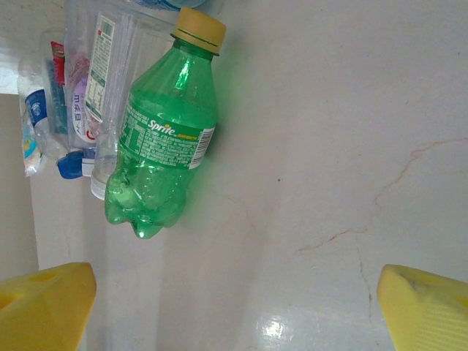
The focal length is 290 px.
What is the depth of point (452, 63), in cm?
11.9
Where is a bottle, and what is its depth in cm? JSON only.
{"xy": [171, 113], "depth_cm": 17.1}
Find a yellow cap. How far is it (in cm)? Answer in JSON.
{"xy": [197, 28], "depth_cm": 16.4}
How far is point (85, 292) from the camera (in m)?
0.09
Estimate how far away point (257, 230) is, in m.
0.20
